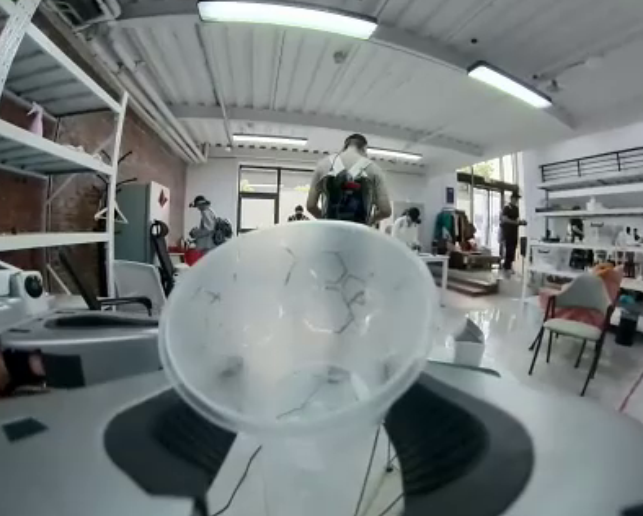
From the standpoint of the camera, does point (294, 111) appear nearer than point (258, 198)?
Yes

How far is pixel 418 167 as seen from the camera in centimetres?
541.2

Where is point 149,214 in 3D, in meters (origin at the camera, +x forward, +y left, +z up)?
(1.993, 1.621, 0.387)

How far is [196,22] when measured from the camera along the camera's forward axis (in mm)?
1431

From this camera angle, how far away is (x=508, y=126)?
10.314 ft

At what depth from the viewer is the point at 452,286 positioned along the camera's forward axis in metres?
4.65

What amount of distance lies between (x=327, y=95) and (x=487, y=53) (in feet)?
6.43

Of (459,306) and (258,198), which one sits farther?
(258,198)

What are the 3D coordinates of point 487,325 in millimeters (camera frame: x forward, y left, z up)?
(2699, -2036, -860)

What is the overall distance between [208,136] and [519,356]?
18.428ft

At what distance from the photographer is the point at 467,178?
531.3 cm

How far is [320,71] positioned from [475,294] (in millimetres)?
4290

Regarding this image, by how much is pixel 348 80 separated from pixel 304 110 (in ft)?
3.16

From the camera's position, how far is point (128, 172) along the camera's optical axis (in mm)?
2408

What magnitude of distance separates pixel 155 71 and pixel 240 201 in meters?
3.08

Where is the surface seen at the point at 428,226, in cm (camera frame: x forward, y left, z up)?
(573.3, -262.0, 75.3)

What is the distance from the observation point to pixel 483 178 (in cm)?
519.2

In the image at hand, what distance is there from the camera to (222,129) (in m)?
3.85

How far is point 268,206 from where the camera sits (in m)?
5.08

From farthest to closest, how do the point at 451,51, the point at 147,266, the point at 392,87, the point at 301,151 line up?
the point at 301,151, the point at 392,87, the point at 451,51, the point at 147,266

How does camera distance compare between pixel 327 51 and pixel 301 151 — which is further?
pixel 301 151

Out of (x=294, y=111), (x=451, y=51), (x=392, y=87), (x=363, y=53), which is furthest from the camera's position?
(x=294, y=111)

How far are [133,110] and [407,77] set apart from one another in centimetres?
338.4
